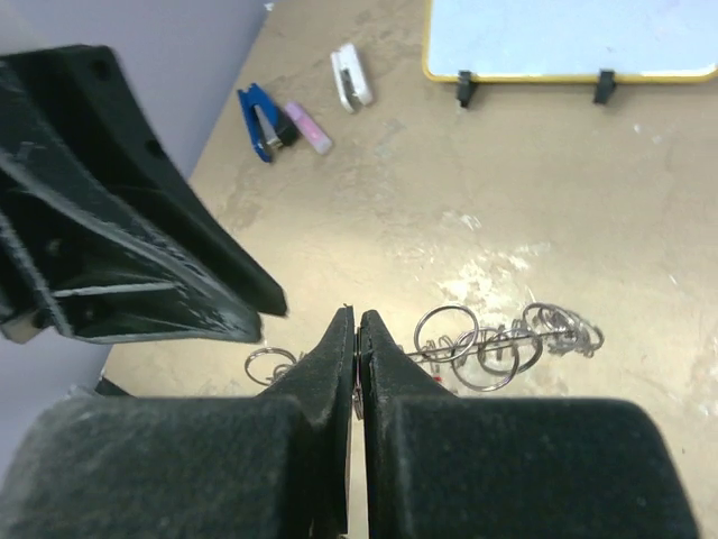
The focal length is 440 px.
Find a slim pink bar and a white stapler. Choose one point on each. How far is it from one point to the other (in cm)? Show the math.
Slim pink bar: at (303, 120), depth ≈ 62.7 cm
White stapler: at (350, 79), depth ≈ 60.4 cm
Difference across the image ≈ 8.4 cm
Depth difference = 62.7 − 60.4 = 2.3 cm
Distance = √(difference across the image² + depth difference²) = √(8.4² + 2.3²) = 8.7 cm
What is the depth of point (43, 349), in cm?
62.5
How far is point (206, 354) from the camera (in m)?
0.59
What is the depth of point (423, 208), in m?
0.51
